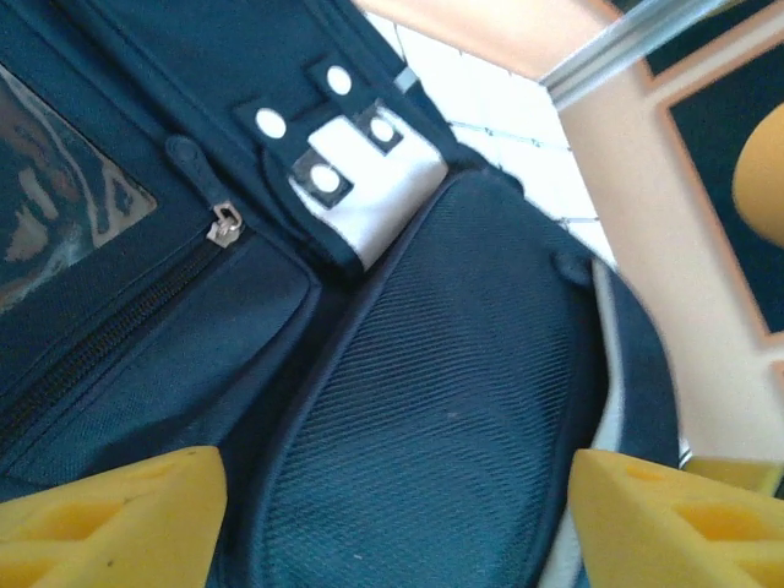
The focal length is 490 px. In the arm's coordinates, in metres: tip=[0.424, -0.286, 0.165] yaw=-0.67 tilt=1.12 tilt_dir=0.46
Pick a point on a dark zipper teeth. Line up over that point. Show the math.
Dark zipper teeth: at (115, 330)
Where the gripper would land: (260, 495)
Gap right in the picture: about -0.042 m
Gap up in the picture: about 0.045 m
Picture right, in the arm's axes = (cos(yaw), sin(yaw)) = (cos(-0.67), sin(-0.67)) = (0.784, -0.621)
Picture up, in the arm's axes = (-sin(yaw), cos(yaw)) = (0.621, 0.784)
Move = gap right * picture right + gap up * picture up = -0.042 * (0.784, -0.621) + 0.045 * (0.621, 0.784) = (-0.005, 0.061) m
New position = tip + move = (0.424, -0.286) + (-0.005, 0.061) = (0.419, -0.225) m
Distance to move = sqrt((-0.005)^2 + 0.061^2) = 0.061 m
Lined up before the move (within 0.02 m)? 0.061 >= 0.02, so no
